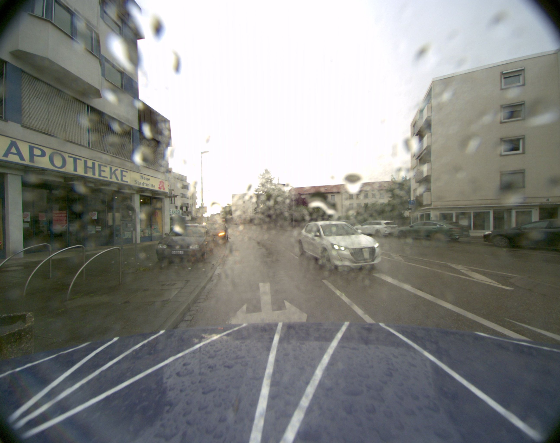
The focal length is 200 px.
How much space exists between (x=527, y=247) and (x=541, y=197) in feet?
35.8

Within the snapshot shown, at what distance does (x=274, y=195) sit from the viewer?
4467 cm

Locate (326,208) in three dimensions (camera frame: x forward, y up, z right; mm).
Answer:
(38596, 3006, 8889)

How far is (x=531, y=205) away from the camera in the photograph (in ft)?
51.7

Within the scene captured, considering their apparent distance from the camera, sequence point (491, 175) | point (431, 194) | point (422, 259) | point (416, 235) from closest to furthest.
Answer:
point (422, 259), point (416, 235), point (491, 175), point (431, 194)

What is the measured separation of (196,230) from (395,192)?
34.2m

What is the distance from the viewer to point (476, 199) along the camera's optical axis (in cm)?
1711

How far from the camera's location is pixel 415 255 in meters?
8.45

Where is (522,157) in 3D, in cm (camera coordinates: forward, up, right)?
(1593, 536, 1955)

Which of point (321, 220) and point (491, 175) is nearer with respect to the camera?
point (491, 175)

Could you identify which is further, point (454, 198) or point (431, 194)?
point (431, 194)

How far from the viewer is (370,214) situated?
35.0 metres

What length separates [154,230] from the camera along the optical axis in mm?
14047

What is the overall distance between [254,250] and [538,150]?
23481 mm

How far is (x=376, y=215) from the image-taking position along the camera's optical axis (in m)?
34.7

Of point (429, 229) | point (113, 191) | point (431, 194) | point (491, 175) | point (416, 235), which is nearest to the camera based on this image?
point (113, 191)

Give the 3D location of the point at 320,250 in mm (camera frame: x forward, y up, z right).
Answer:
(6467, -871, 1307)

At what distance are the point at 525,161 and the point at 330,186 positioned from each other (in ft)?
145

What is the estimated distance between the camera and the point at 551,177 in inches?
603

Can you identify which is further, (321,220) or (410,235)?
(321,220)

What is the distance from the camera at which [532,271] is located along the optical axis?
5882 mm

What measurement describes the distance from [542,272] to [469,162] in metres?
16.0

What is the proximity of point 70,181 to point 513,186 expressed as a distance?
96.5 ft
